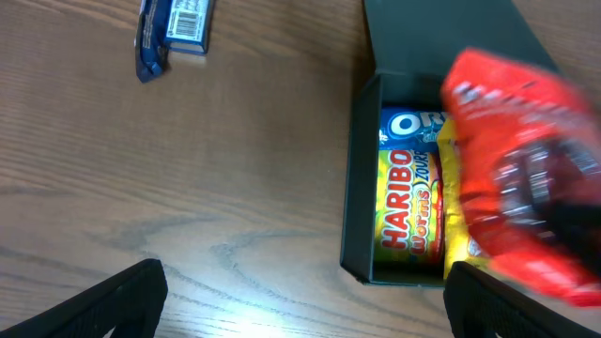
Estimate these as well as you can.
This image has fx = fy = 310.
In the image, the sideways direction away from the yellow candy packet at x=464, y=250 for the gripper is left.
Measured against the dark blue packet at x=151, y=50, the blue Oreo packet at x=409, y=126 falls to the right in the image.
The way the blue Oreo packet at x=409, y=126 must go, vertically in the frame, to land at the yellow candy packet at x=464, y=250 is down.
